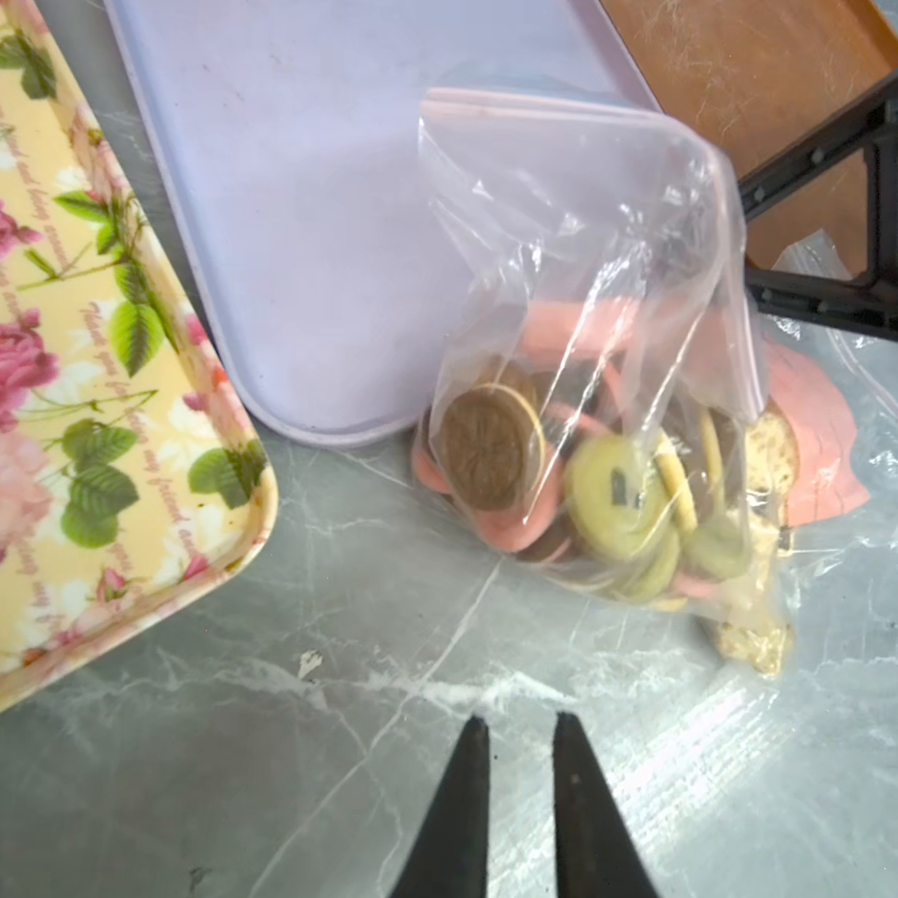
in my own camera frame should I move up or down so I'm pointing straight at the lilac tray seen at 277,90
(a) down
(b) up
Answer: (b) up
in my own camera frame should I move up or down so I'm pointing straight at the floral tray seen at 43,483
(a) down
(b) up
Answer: (b) up
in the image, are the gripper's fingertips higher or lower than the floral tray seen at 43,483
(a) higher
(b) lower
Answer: (b) lower
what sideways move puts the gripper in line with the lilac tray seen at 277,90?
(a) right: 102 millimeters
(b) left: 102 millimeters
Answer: (b) left: 102 millimeters
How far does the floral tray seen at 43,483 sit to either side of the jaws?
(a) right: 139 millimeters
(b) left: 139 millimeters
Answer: (b) left: 139 millimeters
